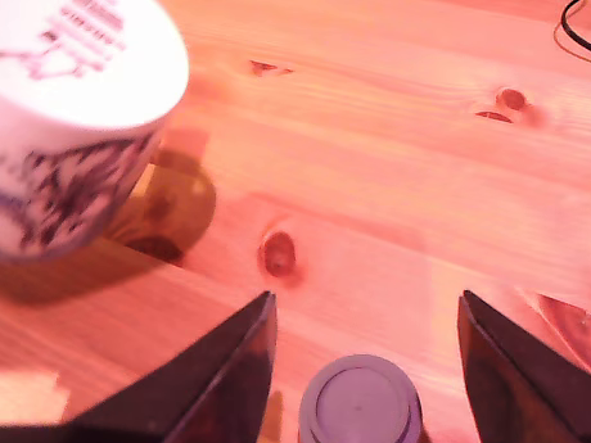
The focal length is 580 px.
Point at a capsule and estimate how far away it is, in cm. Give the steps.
Location: (361, 417)
Opposite edges: (301, 400), (419, 439)
Size in pixels = sqrt((419 - 301)^2 + (439 - 400)^2) = 124 px
Physical size: about 3.8 cm
Distance = focal length * physical size / size in pixels = 580 * 3.8 / 124 = 17.8 cm
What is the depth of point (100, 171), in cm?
20.3
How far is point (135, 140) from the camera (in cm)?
20.4
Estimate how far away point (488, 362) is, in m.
0.108
